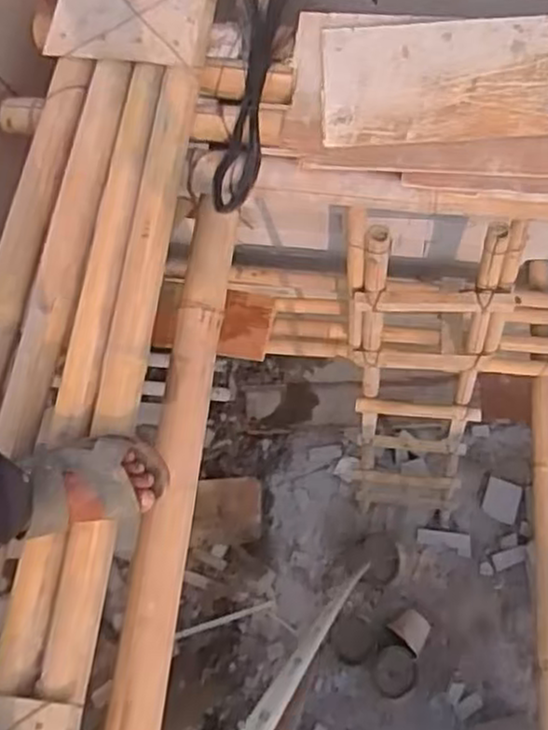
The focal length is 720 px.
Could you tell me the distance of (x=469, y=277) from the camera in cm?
285.7

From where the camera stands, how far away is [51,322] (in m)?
1.10

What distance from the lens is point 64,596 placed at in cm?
104.1

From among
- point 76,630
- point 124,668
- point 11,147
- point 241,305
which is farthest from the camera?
point 241,305

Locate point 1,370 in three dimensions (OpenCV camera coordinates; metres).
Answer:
(-0.370, -0.005, 1.102)

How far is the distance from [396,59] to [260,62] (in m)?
0.24

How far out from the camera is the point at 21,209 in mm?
1143

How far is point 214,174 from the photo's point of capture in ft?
3.86

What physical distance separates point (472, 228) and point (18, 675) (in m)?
2.22

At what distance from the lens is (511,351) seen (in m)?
2.73

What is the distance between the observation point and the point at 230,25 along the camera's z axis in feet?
3.96

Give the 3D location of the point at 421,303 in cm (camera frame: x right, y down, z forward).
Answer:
(43.0, -18.2, 207.7)

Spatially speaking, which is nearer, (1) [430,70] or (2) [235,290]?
(1) [430,70]

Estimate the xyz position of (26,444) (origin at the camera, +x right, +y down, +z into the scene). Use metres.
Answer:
(-0.323, 0.094, 1.081)

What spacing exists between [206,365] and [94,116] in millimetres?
433

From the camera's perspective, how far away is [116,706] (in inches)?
44.45

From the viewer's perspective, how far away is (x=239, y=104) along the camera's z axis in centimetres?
121.5

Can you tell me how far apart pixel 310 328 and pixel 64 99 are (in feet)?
5.59

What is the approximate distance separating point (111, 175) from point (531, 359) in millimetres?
2058

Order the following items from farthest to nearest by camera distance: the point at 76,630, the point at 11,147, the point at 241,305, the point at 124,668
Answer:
the point at 241,305 > the point at 11,147 > the point at 124,668 > the point at 76,630

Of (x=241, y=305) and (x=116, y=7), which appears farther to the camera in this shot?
(x=241, y=305)

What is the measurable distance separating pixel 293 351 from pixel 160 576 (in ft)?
5.77

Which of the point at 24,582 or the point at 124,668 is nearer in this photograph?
the point at 24,582
